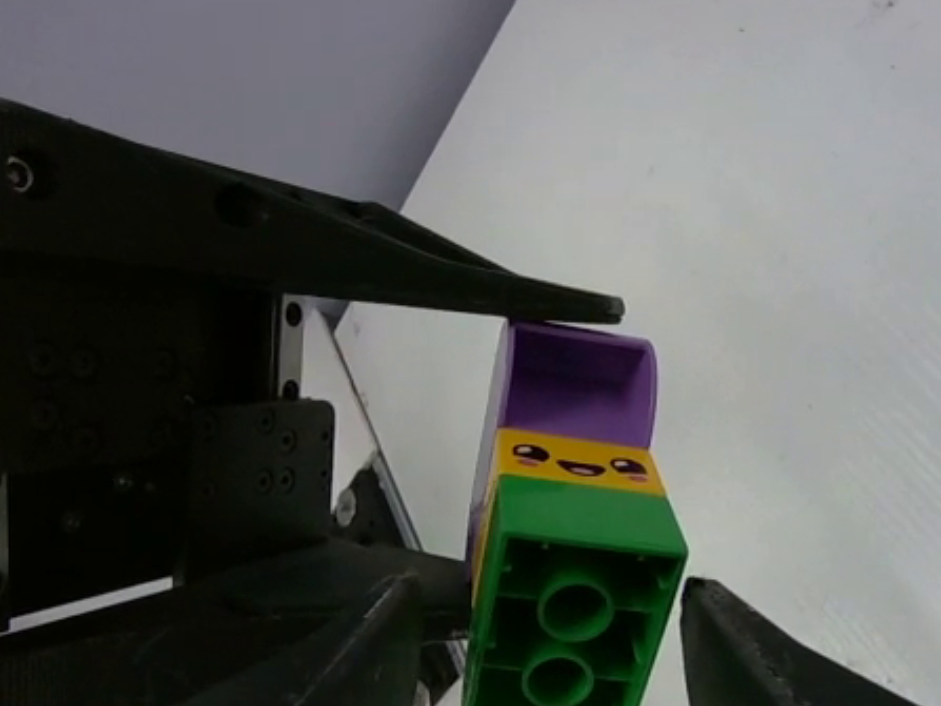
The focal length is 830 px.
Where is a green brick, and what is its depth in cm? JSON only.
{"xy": [582, 570], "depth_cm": 13.1}
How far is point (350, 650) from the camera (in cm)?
10.5
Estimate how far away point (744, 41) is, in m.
0.423
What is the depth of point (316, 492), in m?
0.218
